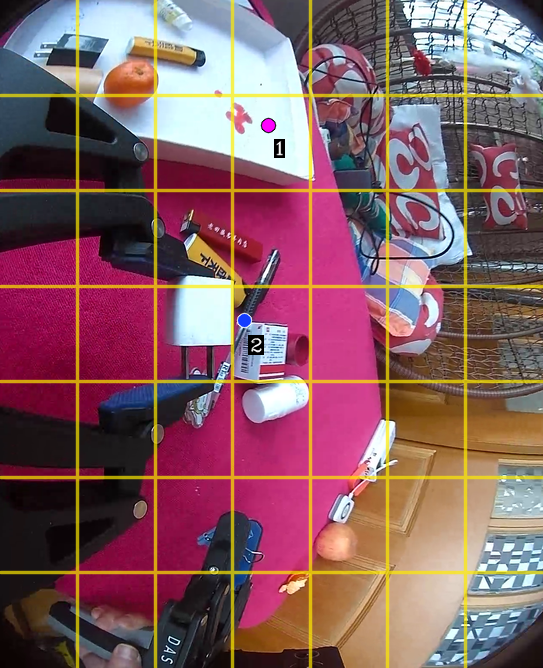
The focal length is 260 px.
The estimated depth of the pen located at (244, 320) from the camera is 21.2 cm.
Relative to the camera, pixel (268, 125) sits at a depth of 23.0 cm.
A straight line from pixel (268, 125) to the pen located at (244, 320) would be 22.8 cm long.
